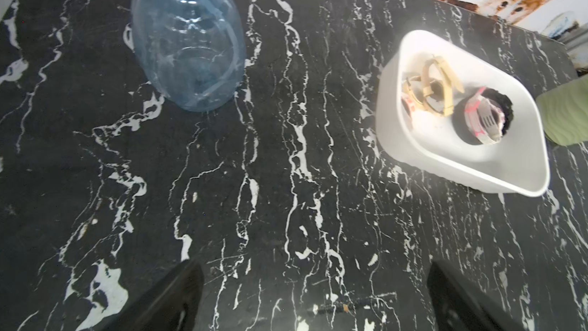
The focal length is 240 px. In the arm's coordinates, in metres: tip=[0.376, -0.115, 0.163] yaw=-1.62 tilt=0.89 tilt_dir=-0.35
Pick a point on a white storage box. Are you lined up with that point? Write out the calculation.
White storage box: at (508, 166)
Where the gripper would land if lowered straight down: (261, 249)
Error right in the image ~ 0.351 m
Error up in the image ~ 0.101 m
Image right, in the arm's axes = (cos(yaw), sin(yaw)) = (cos(-1.62), sin(-1.62)) = (-0.049, -0.999)
Image up, in the arm's axes = (-sin(yaw), cos(yaw)) = (0.999, -0.049)
Move = error right * image right + error up * image up = 0.351 * (-0.049, -0.999) + 0.101 * (0.999, -0.049) = (0.084, -0.356) m
Target = tip + move = (0.376, -0.115) + (0.084, -0.356) = (0.460, -0.471) m
Length of the move = sqrt(0.084**2 + (-0.356)**2) = 0.366 m
Lined up (within 0.02 m)? 0.366 >= 0.02, so no
